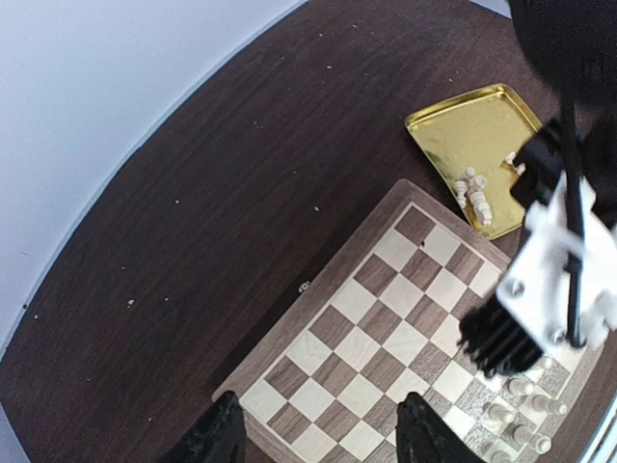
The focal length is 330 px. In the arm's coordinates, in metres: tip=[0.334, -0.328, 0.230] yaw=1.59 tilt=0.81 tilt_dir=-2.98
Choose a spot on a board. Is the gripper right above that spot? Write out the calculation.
Board: at (369, 337)
Where the gripper would land: (353, 380)
Offset right in the image ~ 0.015 m
Offset up in the image ~ 0.038 m
Image right, in the arm's axes = (cos(yaw), sin(yaw)) = (cos(1.59), sin(1.59)) = (-0.019, 1.000)
Image up, in the arm's axes = (-sin(yaw), cos(yaw)) = (-1.000, -0.019)
Move = offset right * image right + offset up * image up = 0.015 * (-0.019, 1.000) + 0.038 * (-1.000, -0.019) = (-0.038, 0.014) m
New position = tip + move = (0.334, -0.328) + (-0.038, 0.014) = (0.296, -0.314) m
Distance to move = sqrt((-0.038)**2 + 0.014**2) = 0.040 m
Lined up (within 0.02 m)? 0.040 >= 0.02, so no
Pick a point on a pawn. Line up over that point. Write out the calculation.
Pawn: at (541, 402)
Where the gripper would land: (353, 380)
Offset right in the image ~ 0.174 m
Offset up in the image ~ -0.038 m
Image right, in the arm's axes = (cos(yaw), sin(yaw)) = (cos(1.59), sin(1.59)) = (-0.019, 1.000)
Image up, in the arm's axes = (-sin(yaw), cos(yaw)) = (-1.000, -0.019)
Move = offset right * image right + offset up * image up = 0.174 * (-0.019, 1.000) + (-0.038) * (-1.000, -0.019) = (0.035, 0.175) m
New position = tip + move = (0.334, -0.328) + (0.035, 0.175) = (0.369, -0.153) m
Distance to move = sqrt(0.035**2 + 0.175**2) = 0.178 m
Already lined up (within 0.02 m)? 0.178 >= 0.02, so no
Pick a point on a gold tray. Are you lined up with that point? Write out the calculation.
Gold tray: at (472, 129)
Where the gripper would land: (353, 380)
Offset right in the image ~ 0.159 m
Offset up in the image ~ 0.274 m
Image right, in the arm's axes = (cos(yaw), sin(yaw)) = (cos(1.59), sin(1.59)) = (-0.019, 1.000)
Image up, in the arm's axes = (-sin(yaw), cos(yaw)) = (-1.000, -0.019)
Move = offset right * image right + offset up * image up = 0.159 * (-0.019, 1.000) + 0.274 * (-1.000, -0.019) = (-0.277, 0.154) m
New position = tip + move = (0.334, -0.328) + (-0.277, 0.154) = (0.057, -0.174) m
Distance to move = sqrt((-0.277)**2 + 0.154**2) = 0.317 m
Lined up (within 0.02 m)? 0.317 >= 0.02, so no
